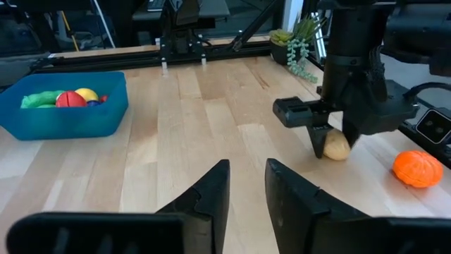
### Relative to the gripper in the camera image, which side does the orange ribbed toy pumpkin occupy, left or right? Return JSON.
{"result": "right"}

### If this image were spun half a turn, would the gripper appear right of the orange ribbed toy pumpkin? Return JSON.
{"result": "yes"}

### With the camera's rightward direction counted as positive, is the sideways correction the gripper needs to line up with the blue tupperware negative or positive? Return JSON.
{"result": "negative"}

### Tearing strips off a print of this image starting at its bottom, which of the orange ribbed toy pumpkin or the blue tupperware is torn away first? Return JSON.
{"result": "the orange ribbed toy pumpkin"}

